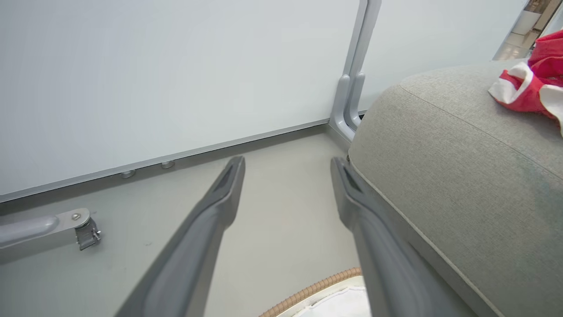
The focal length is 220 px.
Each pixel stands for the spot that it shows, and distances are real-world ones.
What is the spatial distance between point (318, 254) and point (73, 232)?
0.503 m

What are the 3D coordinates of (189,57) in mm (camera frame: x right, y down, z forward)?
(-184, -191, 424)

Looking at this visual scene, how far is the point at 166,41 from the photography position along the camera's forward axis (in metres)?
0.390

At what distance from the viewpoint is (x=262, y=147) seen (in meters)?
0.704

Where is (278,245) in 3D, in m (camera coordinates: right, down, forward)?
(-0.007, 0.202, 0.468)

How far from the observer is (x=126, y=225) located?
0.466 metres

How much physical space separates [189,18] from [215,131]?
26.0 centimetres

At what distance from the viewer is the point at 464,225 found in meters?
0.323

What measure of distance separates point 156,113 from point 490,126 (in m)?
0.601

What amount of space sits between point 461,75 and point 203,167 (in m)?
0.640

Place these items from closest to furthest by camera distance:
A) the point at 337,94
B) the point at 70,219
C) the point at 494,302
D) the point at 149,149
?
the point at 494,302, the point at 70,219, the point at 149,149, the point at 337,94

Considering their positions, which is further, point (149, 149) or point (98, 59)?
point (149, 149)

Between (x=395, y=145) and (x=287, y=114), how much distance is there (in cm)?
32.6

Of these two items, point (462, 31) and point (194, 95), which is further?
point (462, 31)

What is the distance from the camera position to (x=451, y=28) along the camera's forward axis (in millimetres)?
756

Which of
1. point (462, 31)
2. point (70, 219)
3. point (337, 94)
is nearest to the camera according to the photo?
point (70, 219)

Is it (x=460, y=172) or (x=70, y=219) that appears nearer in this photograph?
(x=460, y=172)

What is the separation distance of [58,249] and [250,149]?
499 mm

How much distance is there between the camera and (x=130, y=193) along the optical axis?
52.8cm

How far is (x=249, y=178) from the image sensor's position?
0.599 m

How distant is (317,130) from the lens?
0.801 m

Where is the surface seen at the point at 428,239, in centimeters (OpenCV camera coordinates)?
(27.1, 16.0, 38.8)

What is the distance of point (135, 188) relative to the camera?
0.541 meters
